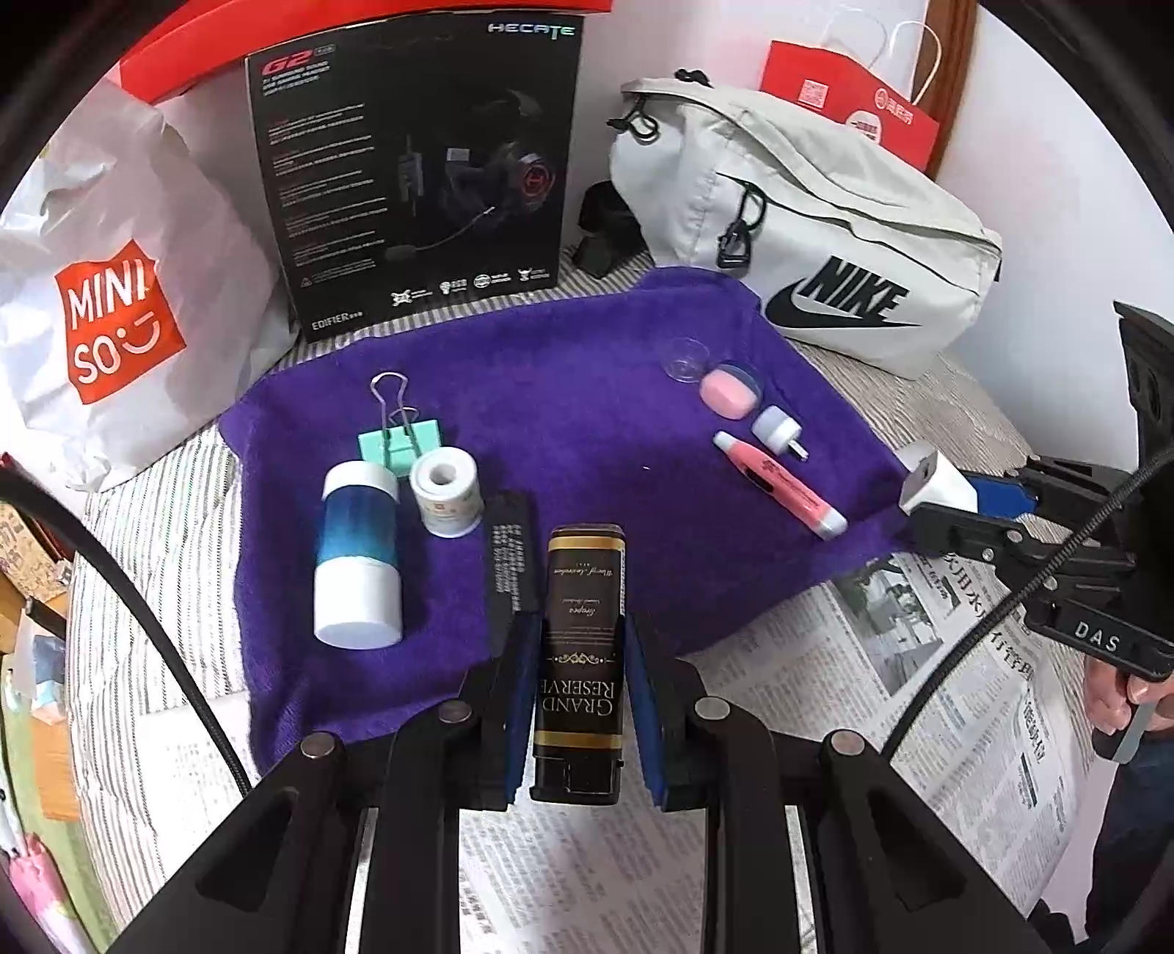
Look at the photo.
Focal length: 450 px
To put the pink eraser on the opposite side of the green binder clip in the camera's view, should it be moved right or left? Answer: left
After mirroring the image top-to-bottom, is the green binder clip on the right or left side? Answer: left
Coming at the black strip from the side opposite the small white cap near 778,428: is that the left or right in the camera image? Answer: left
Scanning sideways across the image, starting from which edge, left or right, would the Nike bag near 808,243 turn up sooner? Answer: right
